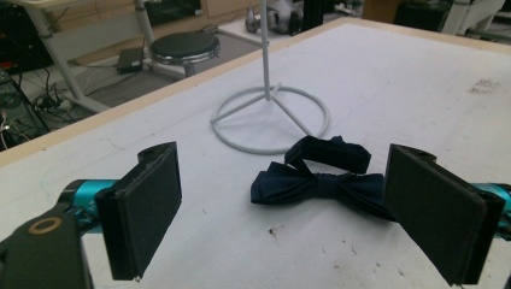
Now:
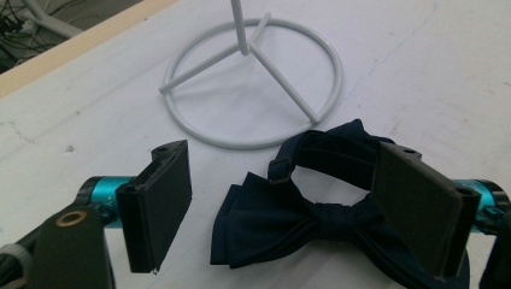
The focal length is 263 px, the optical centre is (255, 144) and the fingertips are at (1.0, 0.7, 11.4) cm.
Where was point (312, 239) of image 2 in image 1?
[313, 193]
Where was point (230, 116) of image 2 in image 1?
[257, 137]
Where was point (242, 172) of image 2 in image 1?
[267, 164]
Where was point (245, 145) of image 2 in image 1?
[268, 151]
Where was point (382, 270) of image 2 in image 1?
[361, 209]
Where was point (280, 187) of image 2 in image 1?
[292, 166]
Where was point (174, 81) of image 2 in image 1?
[219, 116]
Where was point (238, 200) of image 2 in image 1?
[265, 175]
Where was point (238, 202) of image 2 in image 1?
[265, 176]
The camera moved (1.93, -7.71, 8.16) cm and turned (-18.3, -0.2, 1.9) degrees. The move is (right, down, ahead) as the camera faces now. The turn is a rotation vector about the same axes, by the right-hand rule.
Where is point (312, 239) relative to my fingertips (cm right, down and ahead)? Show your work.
Same point in image 1: (313, 193)
Lens distortion: small
With the camera's turn undone = (313, 193) rotated by (18.3, 0.2, -1.9) degrees = (314, 106)
Shift in y = 106 - 239 = -133 px
Pixels from centre = 106 - 144 = -38 px
Depth = (focal length * move down - pixels from centre * move ahead) / shift = (263 * (-7.71) - (-38) * 8.16) / (-133) = (-2027.73 - (-310.08)) / (-133) = -1717.65 / (-133) = 12.9 cm
Right of the camera = (x - centre x) * depth / focal length = (312 - 255) * 12.9 / 263 = 2.8 cm
Down from the camera = (y - centre y) * depth / focal length = (239 - 144) * 12.9 / 263 = 4.7 cm
Offset = (right, down, depth) - fingertips = (2.8, 4.7, 12.9) - (1.0, 0.7, 11.4) = (1.8, 4.0, 1.5) cm
Between the fingers? no
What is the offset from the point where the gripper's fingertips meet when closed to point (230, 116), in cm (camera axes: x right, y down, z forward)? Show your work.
Same point in image 1: (257, 137)
Lens distortion: small
With the camera's turn undone = (257, 137) rotated by (18.3, 0.2, -1.9) degrees = (256, 49)
Shift in y = 49 - 116 = -67 px
Pixels from centre = 49 - 144 = -95 px
Depth = (focal length * move down - pixels from centre * move ahead) / shift = (263 * (-7.71) - (-95) * 8.16) / (-67) = (-2027.73 - (-775.2)) / (-67) = -1252.53 / (-67) = 18.7 cm
Right of the camera = (x - centre x) * depth / focal length = (230 - 255) * 18.7 / 263 = -1.8 cm
Down from the camera = (y - centre y) * depth / focal length = (116 - 144) * 18.7 / 263 = -2.0 cm
Offset = (right, down, depth) - fingertips = (-1.8, -2.0, 18.7) - (1.0, 0.7, 11.4) = (-2.8, -2.7, 7.3) cm
Between the fingers? no
